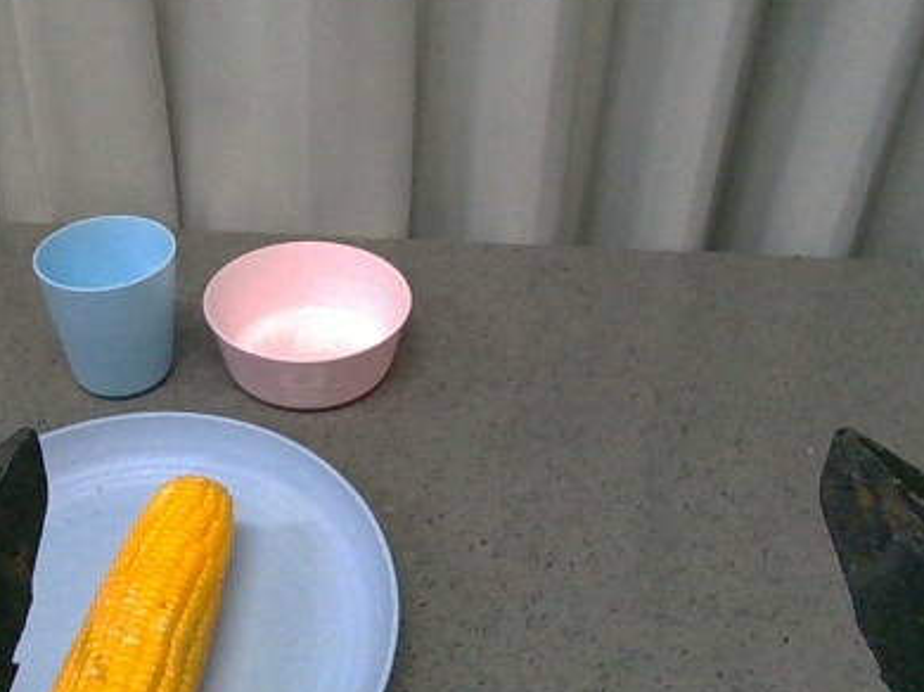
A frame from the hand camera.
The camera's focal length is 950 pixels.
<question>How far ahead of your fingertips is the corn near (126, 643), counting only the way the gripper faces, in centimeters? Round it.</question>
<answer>15</answer>
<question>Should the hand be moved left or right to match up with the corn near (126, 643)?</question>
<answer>left</answer>
